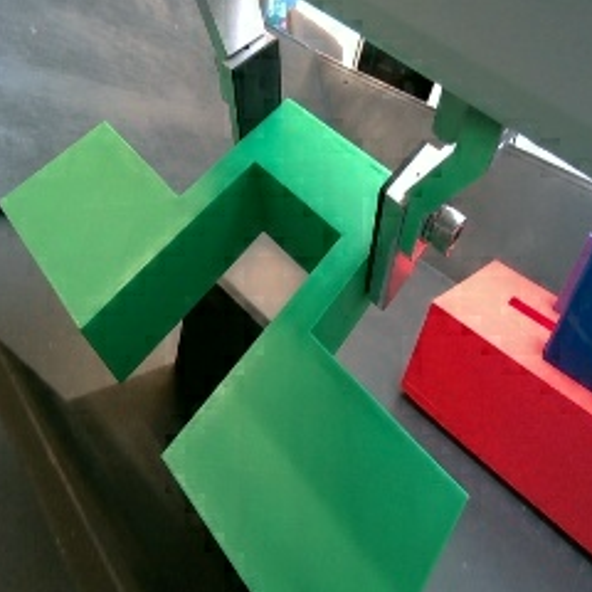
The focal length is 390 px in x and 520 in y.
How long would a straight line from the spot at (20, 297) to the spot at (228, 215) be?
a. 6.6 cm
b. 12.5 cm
b

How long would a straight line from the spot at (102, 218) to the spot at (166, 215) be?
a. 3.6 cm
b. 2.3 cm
b

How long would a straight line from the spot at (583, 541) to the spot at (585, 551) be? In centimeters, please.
0.9 cm.

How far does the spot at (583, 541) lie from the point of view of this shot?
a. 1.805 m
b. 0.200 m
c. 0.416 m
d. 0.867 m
b

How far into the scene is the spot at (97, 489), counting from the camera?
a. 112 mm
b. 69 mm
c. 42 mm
a

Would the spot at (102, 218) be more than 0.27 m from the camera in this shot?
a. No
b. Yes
a

